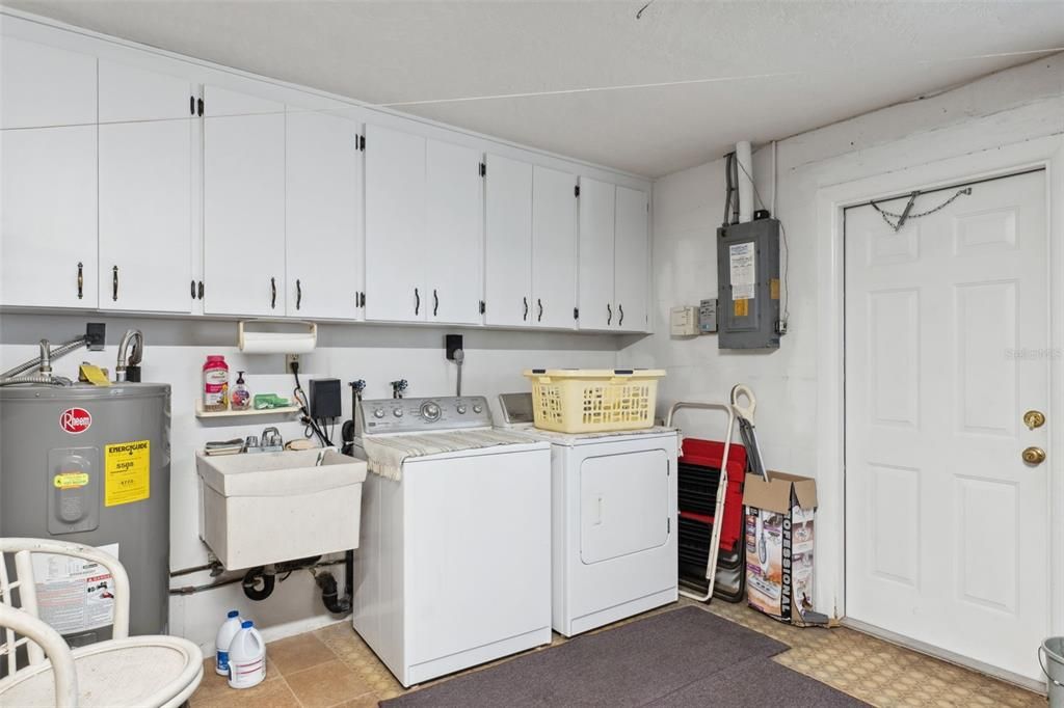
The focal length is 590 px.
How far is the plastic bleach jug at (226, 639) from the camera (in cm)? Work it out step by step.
Endpoints: (234, 609), (218, 674)
Actual size ≈ 27.4 cm
Size in pixels = √((234 − 218)² + (674 − 609)²) = 67 px
Depth = focal length × actual size / size in pixels = 590 × 27.4 / 67 = 241.3 cm
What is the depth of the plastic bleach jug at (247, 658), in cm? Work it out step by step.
Endpoints: (247, 619), (247, 689)
Actual size ≈ 27.3 cm
Size in pixels = 689 − 619 = 70 px
Depth = focal length × actual size / size in pixels = 590 × 27.3 / 70 = 230.1 cm
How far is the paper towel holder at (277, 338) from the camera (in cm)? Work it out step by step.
Endpoints: (237, 337), (317, 340)
Actual size ≈ 34.4 cm
Size in pixels = √((317 − 237)² + (340 − 337)²) = 80 px
Depth = focal length × actual size / size in pixels = 590 × 34.4 / 80 = 253.7 cm
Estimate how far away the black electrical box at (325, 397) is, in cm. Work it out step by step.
Endpoints: (325, 378), (325, 421)
Actual size ≈ 20.1 cm
Size in pixels = 421 − 378 = 43 px
Depth = focal length × actual size / size in pixels = 590 × 20.1 / 43 = 275.8 cm
